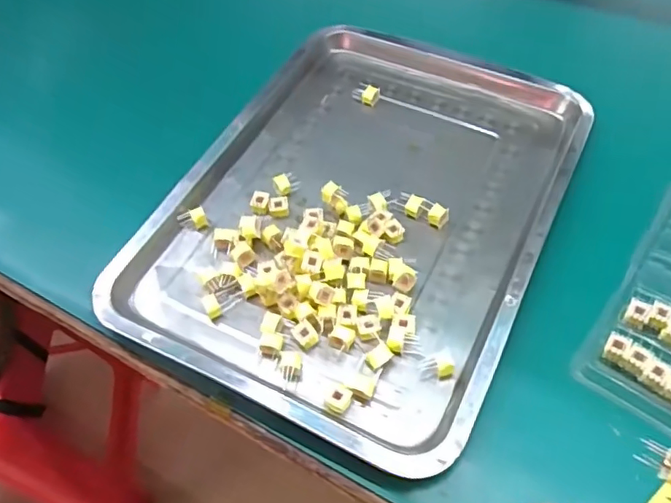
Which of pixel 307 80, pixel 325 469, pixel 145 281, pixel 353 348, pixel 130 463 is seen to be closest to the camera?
pixel 325 469

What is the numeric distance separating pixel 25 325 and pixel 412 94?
1.982 ft

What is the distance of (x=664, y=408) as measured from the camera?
1.164 ft

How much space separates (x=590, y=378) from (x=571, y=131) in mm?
232

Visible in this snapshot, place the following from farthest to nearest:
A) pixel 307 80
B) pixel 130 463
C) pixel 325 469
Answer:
1. pixel 130 463
2. pixel 307 80
3. pixel 325 469

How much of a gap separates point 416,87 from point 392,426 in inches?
13.15

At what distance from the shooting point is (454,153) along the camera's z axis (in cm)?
50.5

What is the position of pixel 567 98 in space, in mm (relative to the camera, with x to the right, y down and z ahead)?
(211, -139, 502)

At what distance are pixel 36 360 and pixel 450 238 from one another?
2.074ft

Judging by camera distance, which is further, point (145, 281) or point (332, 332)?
point (145, 281)

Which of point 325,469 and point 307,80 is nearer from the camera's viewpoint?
point 325,469

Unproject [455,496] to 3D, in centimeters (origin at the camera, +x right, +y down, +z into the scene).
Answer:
(7.5, 15.3, 34.5)

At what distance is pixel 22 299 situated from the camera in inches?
17.80

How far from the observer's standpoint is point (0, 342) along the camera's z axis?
2.558ft

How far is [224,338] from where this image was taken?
0.416 m

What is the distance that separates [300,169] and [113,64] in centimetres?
48.2

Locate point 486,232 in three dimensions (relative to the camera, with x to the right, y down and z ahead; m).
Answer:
(0.122, -0.016, 0.445)

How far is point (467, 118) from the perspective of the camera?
0.522m

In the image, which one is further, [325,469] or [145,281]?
[145,281]

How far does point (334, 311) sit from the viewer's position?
401mm

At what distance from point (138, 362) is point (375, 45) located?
375 millimetres

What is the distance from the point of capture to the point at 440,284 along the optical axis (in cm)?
41.9

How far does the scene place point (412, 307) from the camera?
1.336 ft
